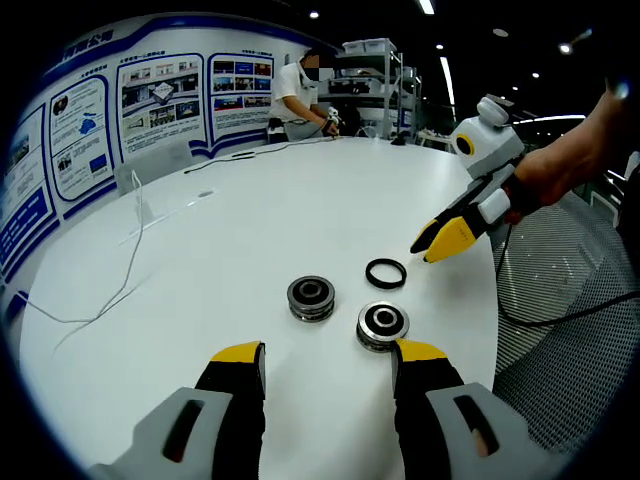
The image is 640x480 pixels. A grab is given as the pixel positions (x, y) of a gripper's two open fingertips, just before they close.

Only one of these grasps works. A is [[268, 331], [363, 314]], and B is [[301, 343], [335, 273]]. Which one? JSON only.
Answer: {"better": "B", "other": "slips"}

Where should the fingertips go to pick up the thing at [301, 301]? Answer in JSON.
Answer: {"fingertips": [[277, 303], [346, 298]]}

